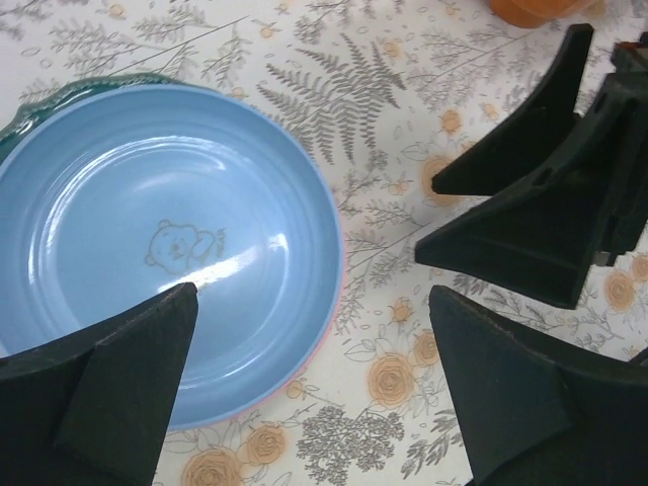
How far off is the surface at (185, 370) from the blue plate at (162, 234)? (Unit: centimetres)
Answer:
8.4 centimetres
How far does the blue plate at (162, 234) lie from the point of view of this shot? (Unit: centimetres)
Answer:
24.8 centimetres
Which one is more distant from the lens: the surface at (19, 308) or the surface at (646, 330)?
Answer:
The surface at (646, 330)
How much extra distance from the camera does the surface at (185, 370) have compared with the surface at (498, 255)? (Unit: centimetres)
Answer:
4.1 centimetres
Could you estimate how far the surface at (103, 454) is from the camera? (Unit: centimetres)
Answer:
8.7 centimetres
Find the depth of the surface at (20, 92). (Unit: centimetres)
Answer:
25.8 centimetres
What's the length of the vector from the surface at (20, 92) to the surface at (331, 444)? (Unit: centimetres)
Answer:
32.5 centimetres
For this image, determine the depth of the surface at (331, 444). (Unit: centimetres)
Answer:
29.4 centimetres
